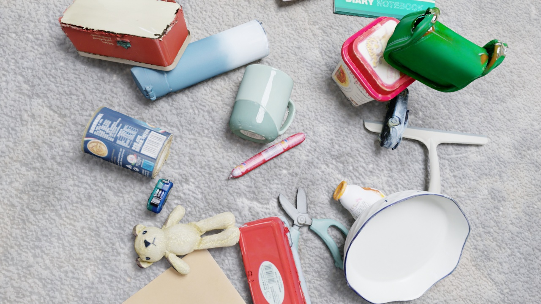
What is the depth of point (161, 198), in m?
0.573
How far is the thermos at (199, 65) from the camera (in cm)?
62.6
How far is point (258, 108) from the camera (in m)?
0.590
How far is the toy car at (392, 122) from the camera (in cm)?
66.6
